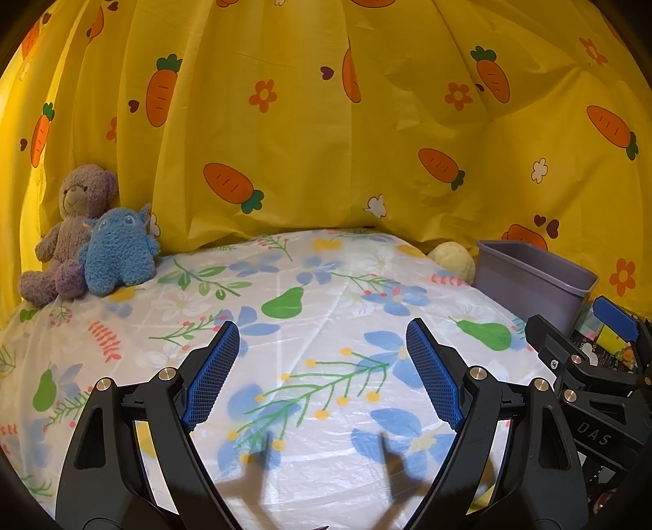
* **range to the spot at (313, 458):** 0.146 m.
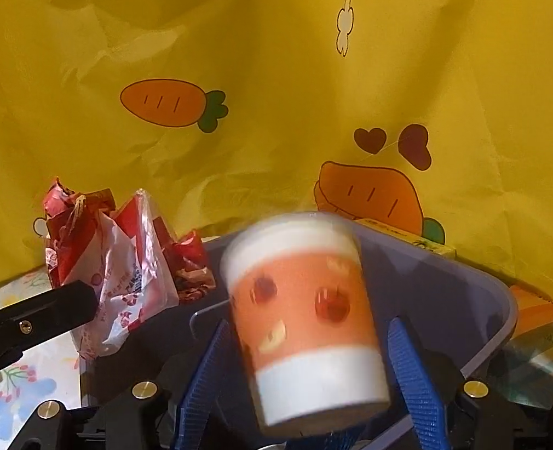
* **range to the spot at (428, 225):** 0.353 m.
